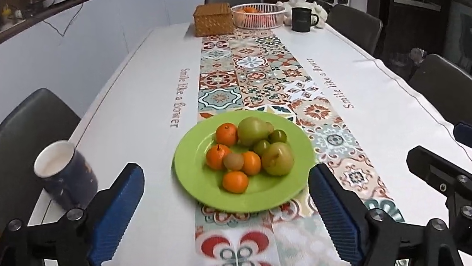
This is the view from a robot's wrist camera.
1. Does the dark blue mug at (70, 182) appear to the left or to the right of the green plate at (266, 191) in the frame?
left
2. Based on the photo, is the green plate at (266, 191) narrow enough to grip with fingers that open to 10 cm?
nope
